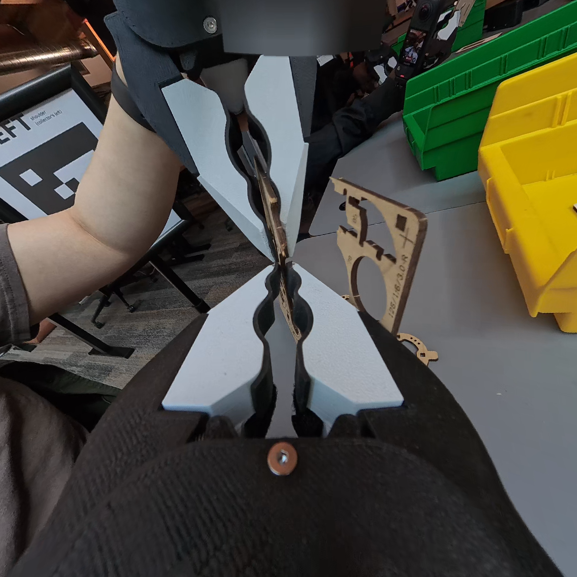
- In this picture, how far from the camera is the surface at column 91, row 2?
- 374.1 centimeters.
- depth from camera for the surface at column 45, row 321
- 268.4 centimeters.
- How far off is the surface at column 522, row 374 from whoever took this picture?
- 15.7 centimeters.
